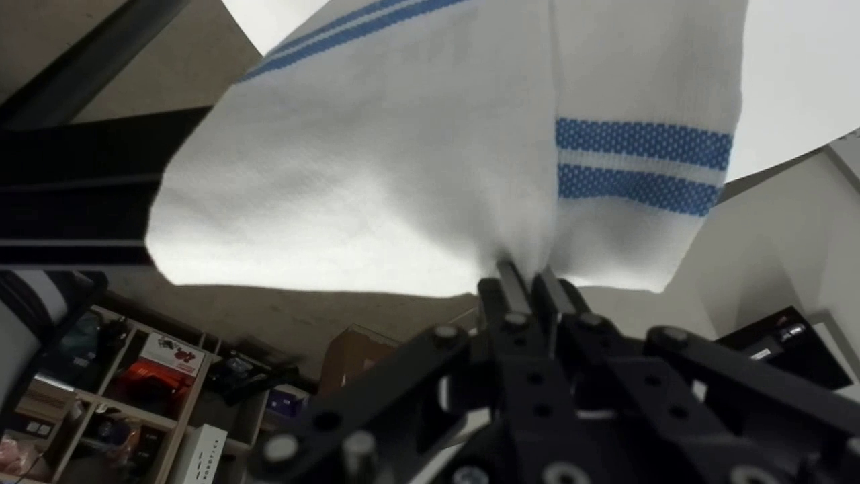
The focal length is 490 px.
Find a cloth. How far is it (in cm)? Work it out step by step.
Pixel: (452, 135)
Endpoints: (181, 147), (729, 147)
Apparent size = 729 - 181 = 548 px
True size ≈ 19.5 cm
Depth = focal length · true size / apparent size = 490 · 19.5 / 548 = 17.4 cm
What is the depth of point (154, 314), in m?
2.435
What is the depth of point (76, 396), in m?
1.885
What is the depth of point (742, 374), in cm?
10.8
